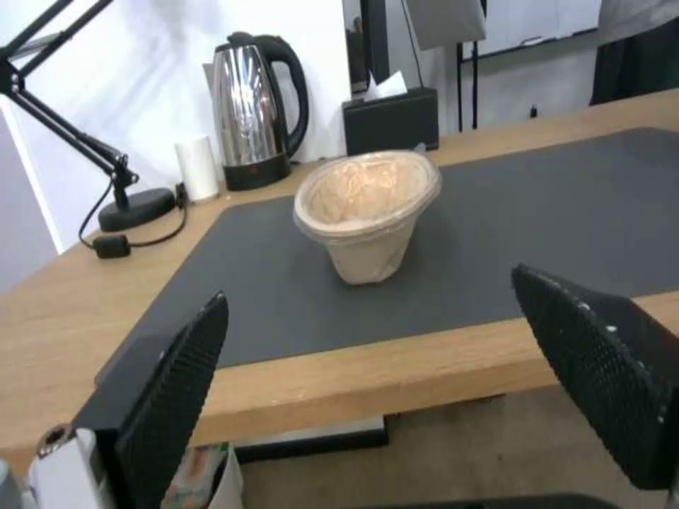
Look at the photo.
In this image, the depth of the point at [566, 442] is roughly 46 in.
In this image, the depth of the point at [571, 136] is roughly 27 in.
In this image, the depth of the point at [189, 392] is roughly 4 in.
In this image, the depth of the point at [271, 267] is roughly 17 in.
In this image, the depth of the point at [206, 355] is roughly 4 in.
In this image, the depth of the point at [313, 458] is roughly 49 in.
